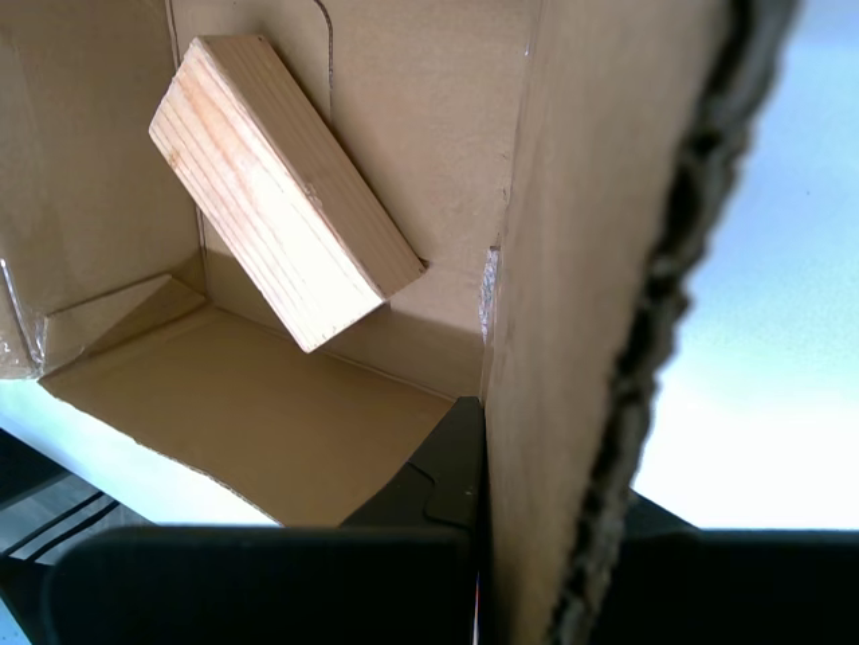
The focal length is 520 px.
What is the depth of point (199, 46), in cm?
20.3
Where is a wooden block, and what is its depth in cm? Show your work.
Pixel: (236, 128)
Endpoints: (185, 56), (365, 313)
Size in pixels = √((365 − 185)² + (313 − 56)²) = 314 px
True size ≈ 12.5 cm
Distance from the camera = focal length × true size / size in pixels = 520 × 12.5 / 314 = 20.7 cm
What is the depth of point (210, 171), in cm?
22.6
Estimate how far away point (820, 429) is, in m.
0.192
